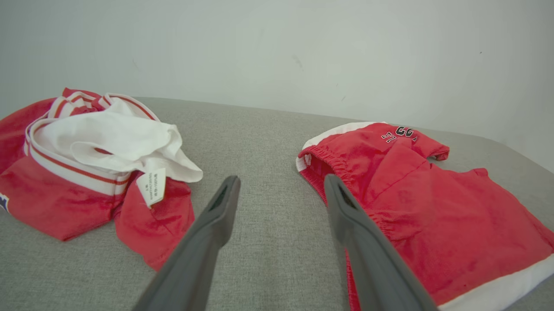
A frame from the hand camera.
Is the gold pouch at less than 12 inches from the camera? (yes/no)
I don't see the gold pouch anywhere in the frame.
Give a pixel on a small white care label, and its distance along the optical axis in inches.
(152, 186), 5.9 inches
